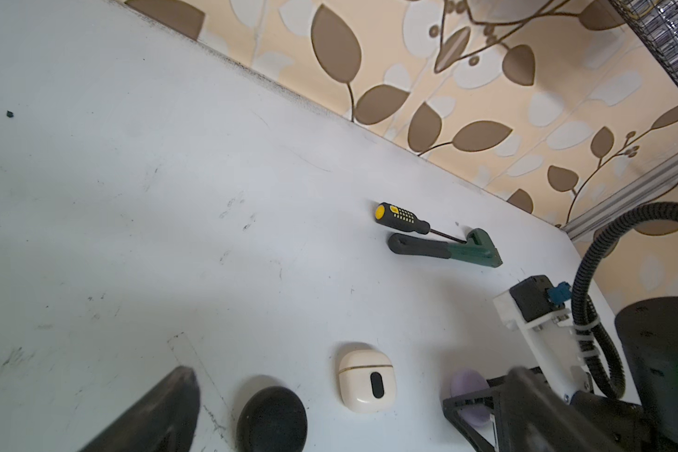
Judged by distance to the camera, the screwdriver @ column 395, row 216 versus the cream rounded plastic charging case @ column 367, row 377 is farther.
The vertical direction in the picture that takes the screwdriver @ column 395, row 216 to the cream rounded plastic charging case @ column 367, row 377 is down.
